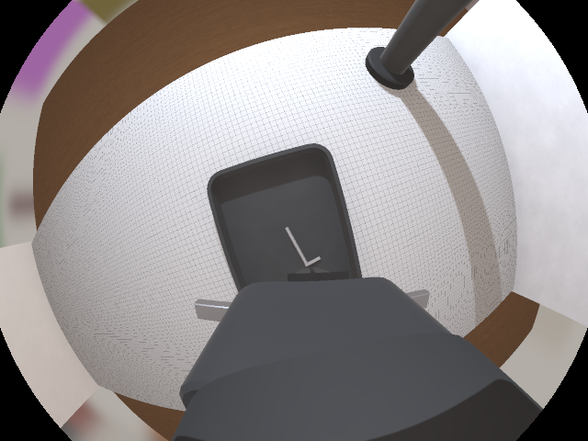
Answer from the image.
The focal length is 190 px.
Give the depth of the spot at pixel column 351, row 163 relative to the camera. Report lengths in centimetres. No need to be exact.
26 centimetres
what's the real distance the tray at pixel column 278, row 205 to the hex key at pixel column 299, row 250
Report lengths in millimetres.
66 millimetres
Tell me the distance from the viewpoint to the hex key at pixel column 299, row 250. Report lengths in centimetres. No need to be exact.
26 centimetres
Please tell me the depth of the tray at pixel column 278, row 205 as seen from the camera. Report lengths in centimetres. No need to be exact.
26 centimetres
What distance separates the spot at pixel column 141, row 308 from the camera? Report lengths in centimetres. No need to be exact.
28 centimetres
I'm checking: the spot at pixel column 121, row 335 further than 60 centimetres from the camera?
nope
